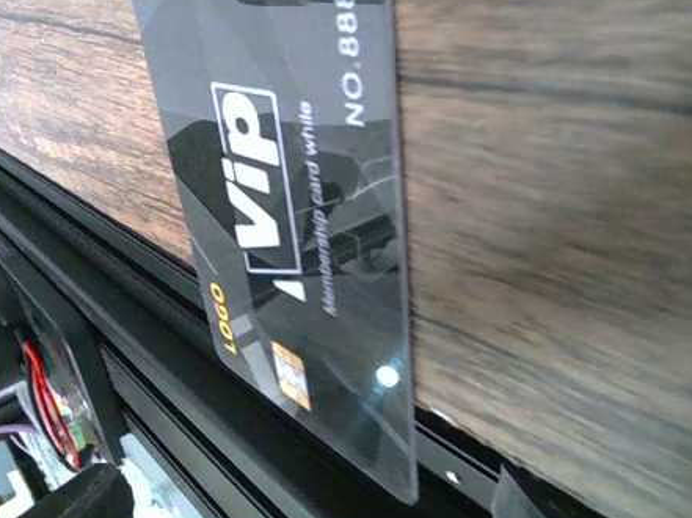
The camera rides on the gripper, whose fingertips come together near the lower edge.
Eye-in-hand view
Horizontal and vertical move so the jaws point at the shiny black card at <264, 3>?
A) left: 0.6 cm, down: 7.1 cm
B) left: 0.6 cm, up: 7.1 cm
B)
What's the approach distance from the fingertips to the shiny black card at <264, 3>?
0.5 cm.
